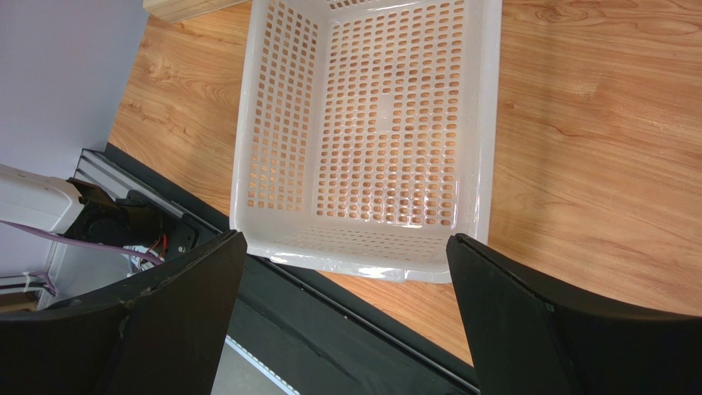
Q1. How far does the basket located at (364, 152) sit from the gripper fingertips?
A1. about 11.4 in

